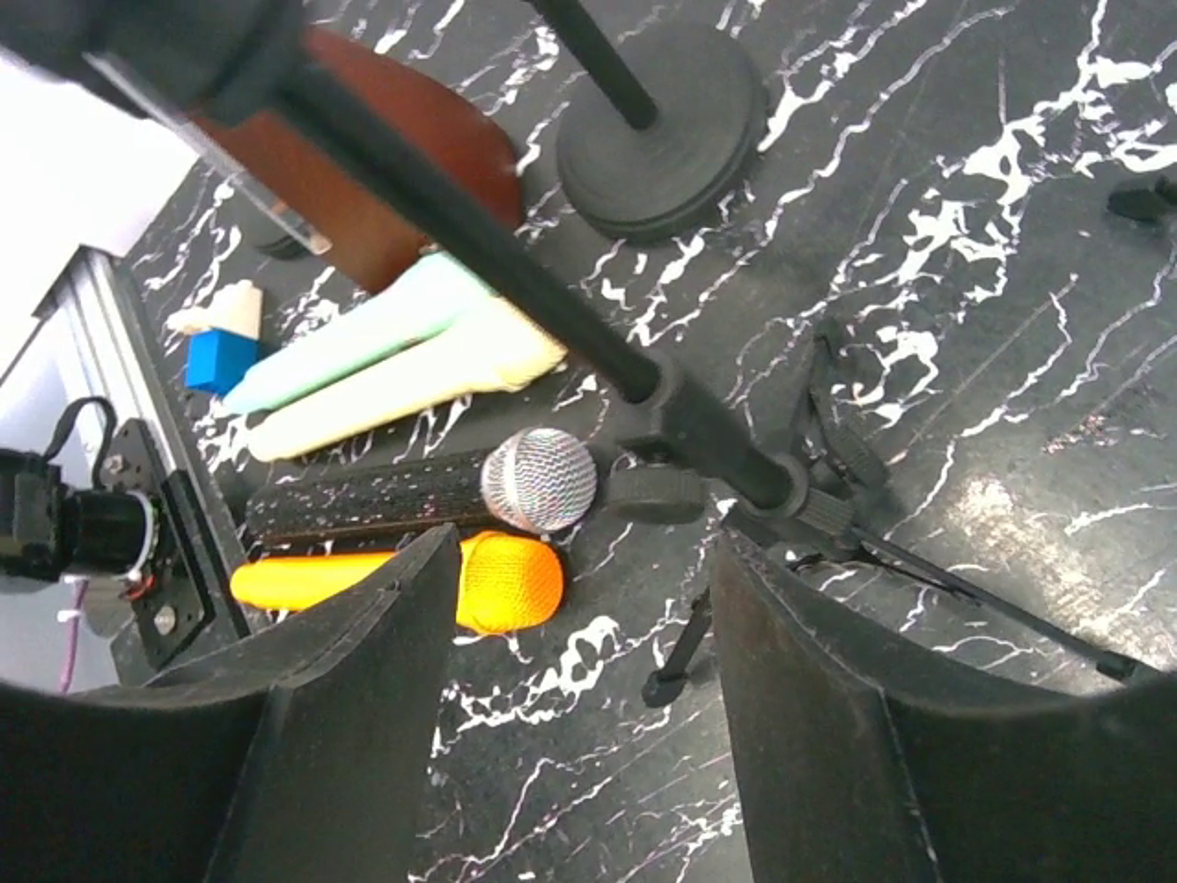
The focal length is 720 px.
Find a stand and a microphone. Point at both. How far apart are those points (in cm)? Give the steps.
Stand: pixel (655, 142), depth ≈ 35.9 cm
Microphone: pixel (534, 486), depth ≈ 32.8 cm
Gap in the image plane ≈ 18.0 cm
Depth gap = 35.9 − 32.8 = 3.1 cm
Total distance = √(gap in the image plane² + depth gap²) = √(18.0² + 3.1²) = 18.3 cm
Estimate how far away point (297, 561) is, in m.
0.423
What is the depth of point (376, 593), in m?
0.105
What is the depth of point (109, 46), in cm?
7.2
